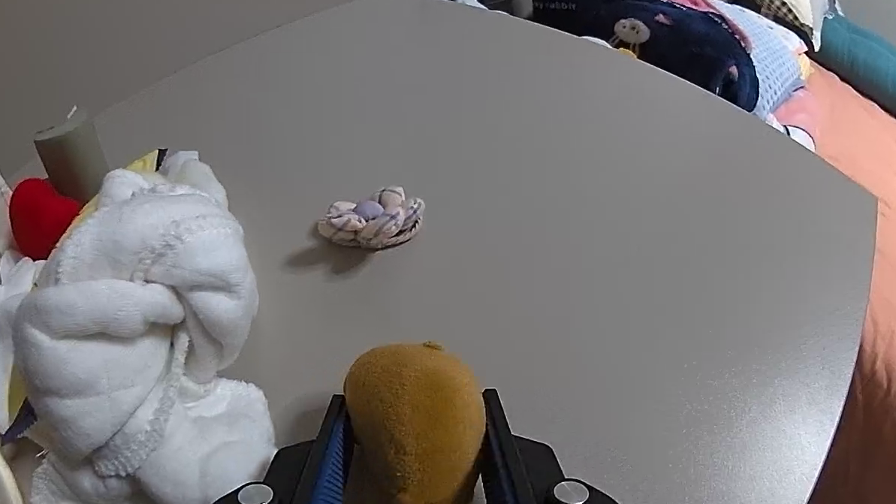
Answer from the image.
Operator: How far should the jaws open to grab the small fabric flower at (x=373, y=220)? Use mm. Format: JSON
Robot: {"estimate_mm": 21}
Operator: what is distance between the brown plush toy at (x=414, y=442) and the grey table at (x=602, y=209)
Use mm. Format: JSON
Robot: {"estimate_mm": 137}
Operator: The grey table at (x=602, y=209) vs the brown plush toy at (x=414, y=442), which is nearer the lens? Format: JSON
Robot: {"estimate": "brown plush toy"}
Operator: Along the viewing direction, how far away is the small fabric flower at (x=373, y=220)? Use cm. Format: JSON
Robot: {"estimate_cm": 17}
